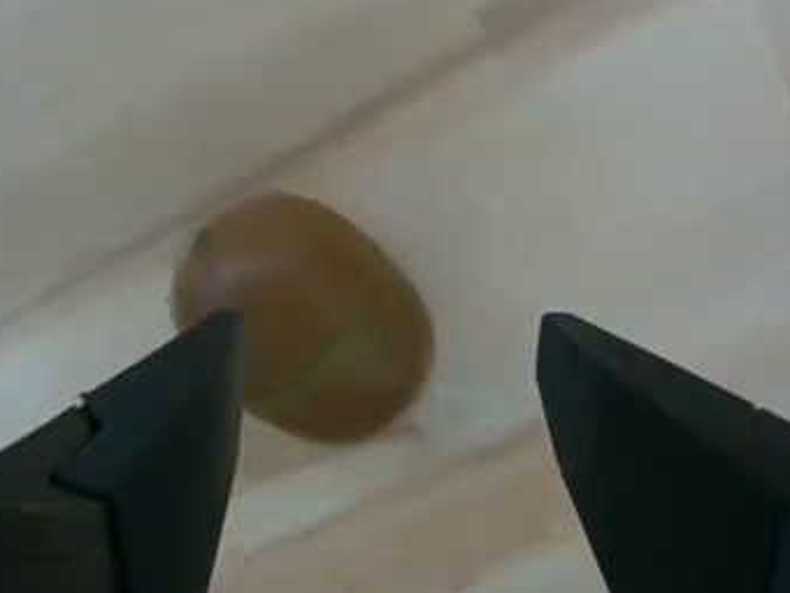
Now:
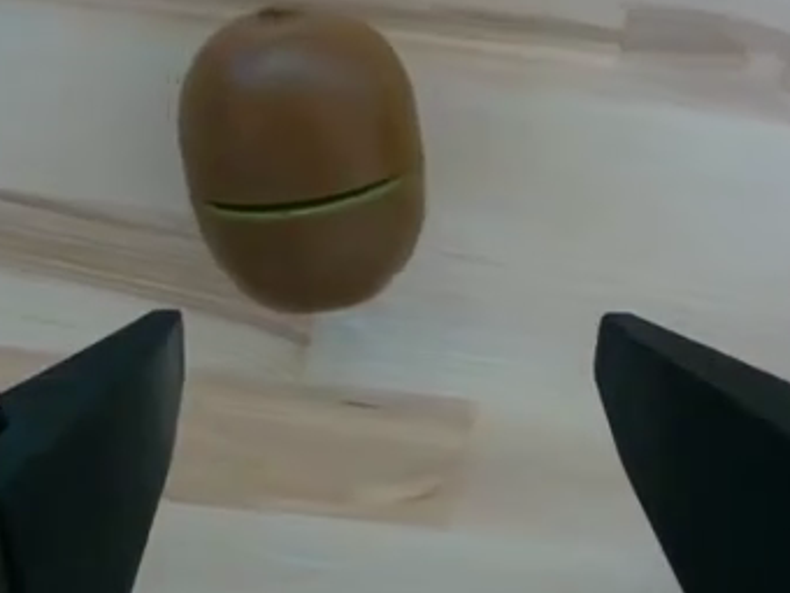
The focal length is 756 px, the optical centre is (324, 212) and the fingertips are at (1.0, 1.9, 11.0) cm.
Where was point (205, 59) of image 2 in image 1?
[180, 295]
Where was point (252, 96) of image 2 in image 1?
[226, 304]
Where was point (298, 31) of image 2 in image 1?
[226, 242]
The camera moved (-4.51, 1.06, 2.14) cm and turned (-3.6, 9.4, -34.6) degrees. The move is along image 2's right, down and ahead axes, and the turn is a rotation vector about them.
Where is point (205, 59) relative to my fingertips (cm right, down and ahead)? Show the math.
In image 1: (180, 295)
Lens distortion: small
Corrected for the turn = (180, 295) rotated by (3.6, -9.4, 34.6) degrees = (45, 114)
Parallax in x = 45 - 205 = -160 px
Pixels from centre = 45 - 324 = -279 px
Depth = (focal length · move right - pixels from centre · move ahead) / parallax = (756 · (-4.51) - (-279) · 2.14) / (-160) = (-3409.56 - (-597.06)) / (-160) = -2812.5 / (-160) = 17.6 cm
Right of the camera = (x - centre x) · depth / focal length = (205 - 324) · 17.6 / 756 = -2.8 cm
Down from the camera = (y - centre y) · depth / focal length = (59 - 212) · 17.6 / 756 = -3.6 cm
Offset = (right, down, depth) - fingertips = (-2.8, -3.6, 17.6) - (1.0, 1.9, 11.0) = (-3.8, -5.5, 6.6) cm
Between the fingers? no
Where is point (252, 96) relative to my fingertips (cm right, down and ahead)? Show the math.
In image 1: (226, 304)
Lens distortion: small
Corrected for the turn = (226, 304) rotated by (3.6, -9.4, 34.6) degrees = (81, 150)
Parallax in x = 81 - 252 = -171 px
Pixels from centre = 81 - 324 = -243 px
Depth = (focal length · move right - pixels from centre · move ahead) / parallax = (756 · (-4.51) - (-243) · 2.14) / (-171) = (-3409.56 - (-520.02)) / (-171) = -2889.54 / (-171) = 16.9 cm
Right of the camera = (x - centre x) · depth / focal length = (252 - 324) · 16.9 / 756 = -1.6 cm
Down from the camera = (y - centre y) · depth / focal length = (96 - 212) · 16.9 / 756 = -2.6 cm
Offset = (right, down, depth) - fingertips = (-1.6, -2.6, 16.9) - (1.0, 1.9, 11.0) = (-2.6, -4.5, 5.9) cm
Between the fingers? no
